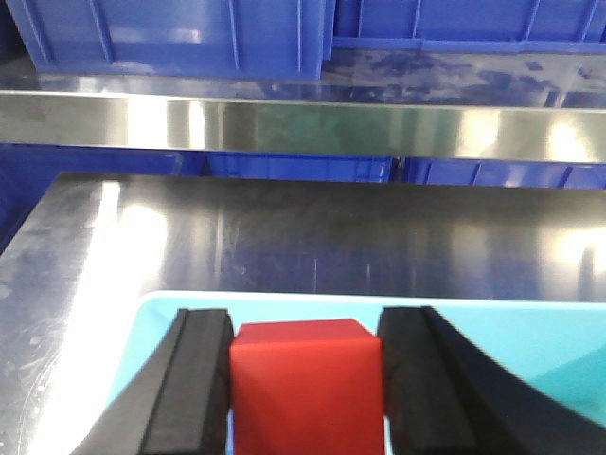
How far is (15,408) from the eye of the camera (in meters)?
0.331

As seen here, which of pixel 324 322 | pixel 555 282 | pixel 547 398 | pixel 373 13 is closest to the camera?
pixel 547 398

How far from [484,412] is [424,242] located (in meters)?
0.405

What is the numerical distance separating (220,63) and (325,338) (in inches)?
18.06

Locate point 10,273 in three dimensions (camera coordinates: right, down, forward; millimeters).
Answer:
(-263, 55, 422)

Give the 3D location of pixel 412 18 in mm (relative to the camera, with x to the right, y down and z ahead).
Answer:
(134, -240, 580)

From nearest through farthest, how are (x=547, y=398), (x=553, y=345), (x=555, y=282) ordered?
(x=547, y=398), (x=553, y=345), (x=555, y=282)

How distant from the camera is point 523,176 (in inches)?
37.60

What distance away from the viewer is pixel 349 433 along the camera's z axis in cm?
9.9

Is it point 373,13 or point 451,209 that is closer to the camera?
point 451,209

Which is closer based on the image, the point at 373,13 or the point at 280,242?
the point at 280,242

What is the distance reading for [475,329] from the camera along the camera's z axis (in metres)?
0.290

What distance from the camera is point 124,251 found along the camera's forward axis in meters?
0.444

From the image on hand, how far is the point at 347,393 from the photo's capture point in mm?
99

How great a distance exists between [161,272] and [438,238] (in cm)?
26.9

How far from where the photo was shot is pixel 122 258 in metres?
0.438

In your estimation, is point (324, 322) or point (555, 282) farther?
point (555, 282)

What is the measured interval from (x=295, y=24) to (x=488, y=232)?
28.9cm

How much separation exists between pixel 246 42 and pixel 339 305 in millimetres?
327

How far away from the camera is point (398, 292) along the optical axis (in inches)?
16.39

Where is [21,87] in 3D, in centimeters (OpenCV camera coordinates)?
(-27.9, -12.3, 46.3)

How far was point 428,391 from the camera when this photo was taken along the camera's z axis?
3.05 inches

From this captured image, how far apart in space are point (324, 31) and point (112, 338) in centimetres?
37.6
